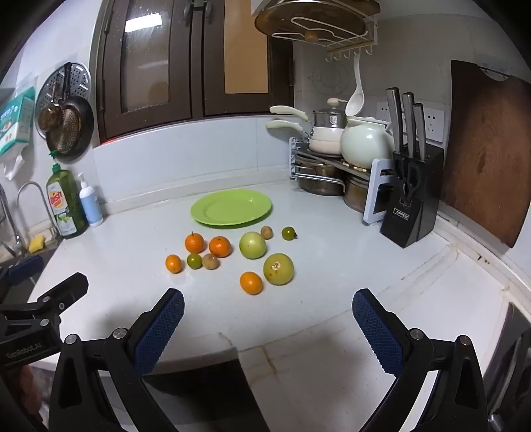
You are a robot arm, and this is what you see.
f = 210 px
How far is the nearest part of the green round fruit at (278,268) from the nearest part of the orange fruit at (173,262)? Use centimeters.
15 cm
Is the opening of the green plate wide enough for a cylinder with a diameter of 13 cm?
yes
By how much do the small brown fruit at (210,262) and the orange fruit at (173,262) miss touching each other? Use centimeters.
4 cm
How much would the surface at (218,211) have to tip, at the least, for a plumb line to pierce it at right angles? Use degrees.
3 degrees
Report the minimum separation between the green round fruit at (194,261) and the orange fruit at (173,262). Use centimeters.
1 cm
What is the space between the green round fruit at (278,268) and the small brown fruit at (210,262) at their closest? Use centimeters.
9 cm
